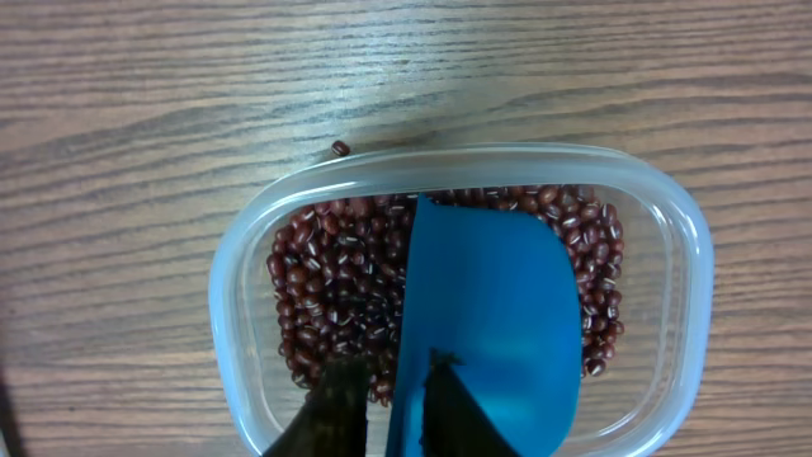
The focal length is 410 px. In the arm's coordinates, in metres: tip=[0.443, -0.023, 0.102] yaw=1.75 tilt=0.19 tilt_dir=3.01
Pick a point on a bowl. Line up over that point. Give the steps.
Bowl: pixel (452, 169)
Where the gripper would land: (393, 280)
Gap right in the picture ≈ 0.016 m
Gap up in the picture ≈ 0.044 m
Picture right, in the arm's axes = (cos(yaw), sin(yaw)) = (cos(1.75), sin(1.75)) = (-0.178, 0.984)
Picture up, in the arm's axes = (-sin(yaw), cos(yaw)) = (-0.984, -0.178)
Move = gap right * picture right + gap up * picture up = 0.016 * (-0.178, 0.984) + 0.044 * (-0.984, -0.178) = (-0.046, 0.008) m
Target = tip + move = (0.443, -0.023) + (-0.046, 0.008) = (0.397, -0.015) m
Length of the move = sqrt((-0.046)^2 + 0.008^2) = 0.047 m
Lined up before the move (within 0.02 m)? 0.047 >= 0.02, so no
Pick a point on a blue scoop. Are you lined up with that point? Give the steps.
Blue scoop: pixel (489, 279)
Where the gripper would land: (393, 280)
Gap right in the picture ≈ 0.025 m
Gap up in the picture ≈ 0.015 m
Picture right, in the arm's axes = (cos(yaw), sin(yaw)) = (cos(1.75), sin(1.75)) = (-0.178, 0.984)
Picture up, in the arm's axes = (-sin(yaw), cos(yaw)) = (-0.984, -0.178)
Move = gap right * picture right + gap up * picture up = 0.025 * (-0.178, 0.984) + 0.015 * (-0.984, -0.178) = (-0.019, 0.022) m
Target = tip + move = (0.443, -0.023) + (-0.019, 0.022) = (0.424, -0.001) m
Length of the move = sqrt((-0.019)^2 + 0.022^2) = 0.029 m
Lined up (within 0.02 m)? 0.029 >= 0.02, so no
